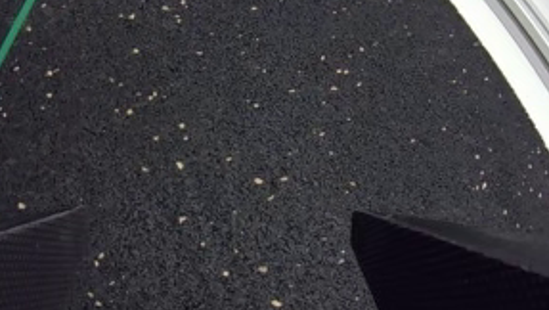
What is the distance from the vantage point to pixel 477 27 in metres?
0.471

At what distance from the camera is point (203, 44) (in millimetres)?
365

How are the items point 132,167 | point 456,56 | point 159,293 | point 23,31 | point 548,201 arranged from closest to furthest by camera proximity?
1. point 159,293
2. point 132,167
3. point 23,31
4. point 548,201
5. point 456,56

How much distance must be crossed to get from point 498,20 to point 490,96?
0.494 feet

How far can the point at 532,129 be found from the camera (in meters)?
0.408

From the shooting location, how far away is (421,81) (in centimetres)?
39.9

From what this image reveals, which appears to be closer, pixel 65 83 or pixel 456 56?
pixel 65 83

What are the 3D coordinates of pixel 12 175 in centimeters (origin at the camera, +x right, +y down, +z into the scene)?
(-19.5, 2.0, 28.5)

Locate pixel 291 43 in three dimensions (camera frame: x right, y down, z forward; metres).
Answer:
(0.017, -0.101, 0.385)

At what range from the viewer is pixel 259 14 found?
39.2cm

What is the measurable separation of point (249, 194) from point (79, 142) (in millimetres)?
135

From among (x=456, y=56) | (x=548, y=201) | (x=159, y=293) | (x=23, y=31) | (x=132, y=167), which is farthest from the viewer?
(x=456, y=56)

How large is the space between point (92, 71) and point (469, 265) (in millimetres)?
334

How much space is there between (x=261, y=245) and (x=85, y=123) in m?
0.163

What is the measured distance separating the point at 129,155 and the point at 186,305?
0.118 meters

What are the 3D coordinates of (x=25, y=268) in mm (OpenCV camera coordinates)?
(-48, 24, 74)

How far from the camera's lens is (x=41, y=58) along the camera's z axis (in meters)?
0.327

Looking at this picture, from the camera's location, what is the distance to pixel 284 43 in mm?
383

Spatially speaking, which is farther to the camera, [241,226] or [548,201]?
[548,201]

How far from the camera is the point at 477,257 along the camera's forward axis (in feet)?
0.221

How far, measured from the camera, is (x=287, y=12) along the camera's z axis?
400 millimetres

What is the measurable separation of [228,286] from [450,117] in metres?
0.252

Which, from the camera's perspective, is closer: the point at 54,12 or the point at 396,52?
the point at 54,12
